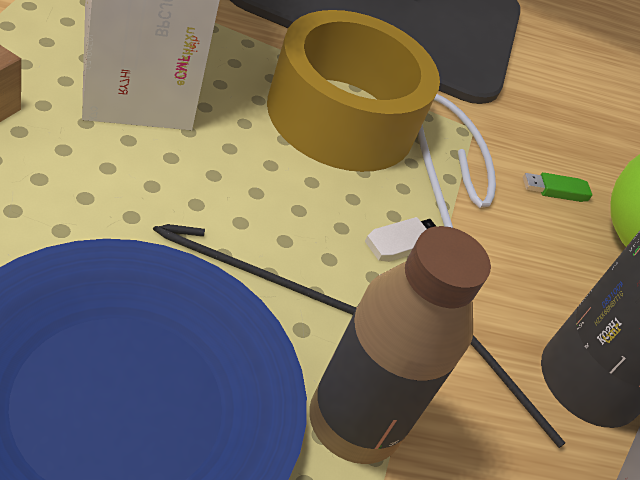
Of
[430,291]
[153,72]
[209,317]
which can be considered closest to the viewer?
[430,291]

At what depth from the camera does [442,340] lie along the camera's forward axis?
32.7 centimetres

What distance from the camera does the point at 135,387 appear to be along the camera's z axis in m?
0.38

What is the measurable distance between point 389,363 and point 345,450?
71mm

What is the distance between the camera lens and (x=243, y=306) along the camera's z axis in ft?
1.35

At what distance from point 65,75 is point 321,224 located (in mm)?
181

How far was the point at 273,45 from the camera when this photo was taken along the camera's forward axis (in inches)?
23.29

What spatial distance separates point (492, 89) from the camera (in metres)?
0.61

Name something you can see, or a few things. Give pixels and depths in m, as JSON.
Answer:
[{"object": "bottle", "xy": [400, 347], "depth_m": 0.329}]

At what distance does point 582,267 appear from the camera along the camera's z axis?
52.5cm

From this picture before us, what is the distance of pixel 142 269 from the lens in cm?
41.2

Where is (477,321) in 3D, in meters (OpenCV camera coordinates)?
(0.088, 0.046, 0.472)

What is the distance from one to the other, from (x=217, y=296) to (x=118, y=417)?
7.6cm

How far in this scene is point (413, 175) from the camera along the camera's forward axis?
53.8 cm

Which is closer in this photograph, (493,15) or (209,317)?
(209,317)

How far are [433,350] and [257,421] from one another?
96 millimetres

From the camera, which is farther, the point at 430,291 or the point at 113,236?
the point at 113,236

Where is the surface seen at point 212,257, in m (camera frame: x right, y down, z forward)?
(-0.057, 0.009, 0.447)
